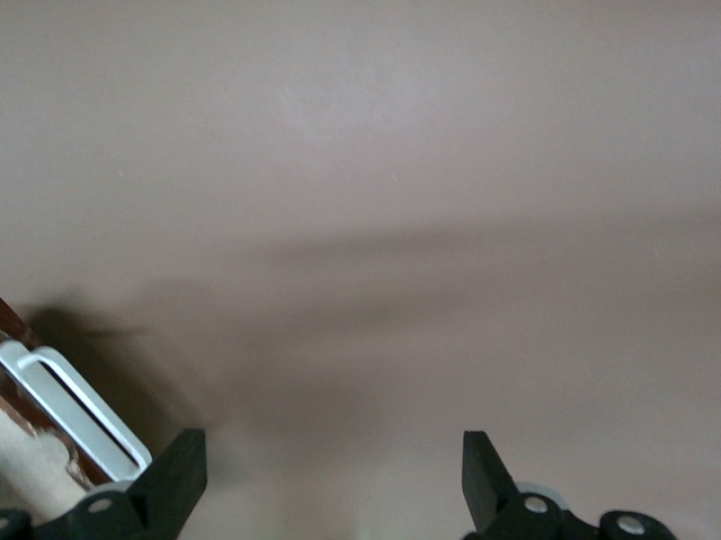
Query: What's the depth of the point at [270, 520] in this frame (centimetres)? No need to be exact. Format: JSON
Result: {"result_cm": 70}
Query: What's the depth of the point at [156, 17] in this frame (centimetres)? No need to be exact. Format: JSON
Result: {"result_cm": 48}
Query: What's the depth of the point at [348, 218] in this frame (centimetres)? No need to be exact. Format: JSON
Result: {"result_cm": 55}
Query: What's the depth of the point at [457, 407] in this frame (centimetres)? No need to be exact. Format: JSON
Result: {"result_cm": 63}
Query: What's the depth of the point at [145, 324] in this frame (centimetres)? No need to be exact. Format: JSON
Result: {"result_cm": 59}
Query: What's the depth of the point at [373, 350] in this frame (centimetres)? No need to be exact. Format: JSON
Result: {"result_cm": 60}
